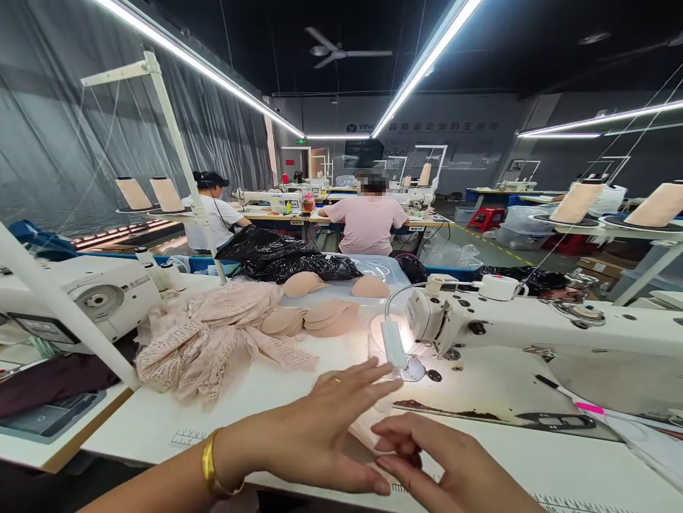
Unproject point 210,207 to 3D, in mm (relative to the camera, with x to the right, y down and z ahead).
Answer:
(-798, -397, 1282)

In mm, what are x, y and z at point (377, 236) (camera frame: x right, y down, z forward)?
(210, -160, 1342)

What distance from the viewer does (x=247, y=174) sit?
4538 mm

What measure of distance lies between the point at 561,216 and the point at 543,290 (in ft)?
0.845

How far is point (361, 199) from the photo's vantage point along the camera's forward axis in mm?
1281

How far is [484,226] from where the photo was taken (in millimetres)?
3975

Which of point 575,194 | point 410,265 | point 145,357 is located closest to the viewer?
point 145,357

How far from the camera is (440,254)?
1.794 metres

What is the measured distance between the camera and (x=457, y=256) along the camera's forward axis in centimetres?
176.8

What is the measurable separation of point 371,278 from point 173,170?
11.685 ft

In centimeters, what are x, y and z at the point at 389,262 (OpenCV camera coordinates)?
(18.0, 2.8, 85.3)

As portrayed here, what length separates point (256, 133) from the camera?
4.430m

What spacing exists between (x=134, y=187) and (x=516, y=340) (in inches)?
36.81

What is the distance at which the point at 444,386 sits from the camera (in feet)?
1.318

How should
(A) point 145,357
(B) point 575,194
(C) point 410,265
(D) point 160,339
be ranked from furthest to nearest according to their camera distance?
(C) point 410,265 > (B) point 575,194 > (D) point 160,339 > (A) point 145,357

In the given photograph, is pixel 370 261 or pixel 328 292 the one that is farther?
pixel 370 261

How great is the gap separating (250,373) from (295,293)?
254 mm

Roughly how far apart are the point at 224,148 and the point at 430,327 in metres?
4.770

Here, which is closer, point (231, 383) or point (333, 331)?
point (231, 383)

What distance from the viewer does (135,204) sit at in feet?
1.889

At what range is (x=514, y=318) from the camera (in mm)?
337

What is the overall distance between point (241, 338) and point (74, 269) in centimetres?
33.7

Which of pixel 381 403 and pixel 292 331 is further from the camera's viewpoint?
pixel 292 331
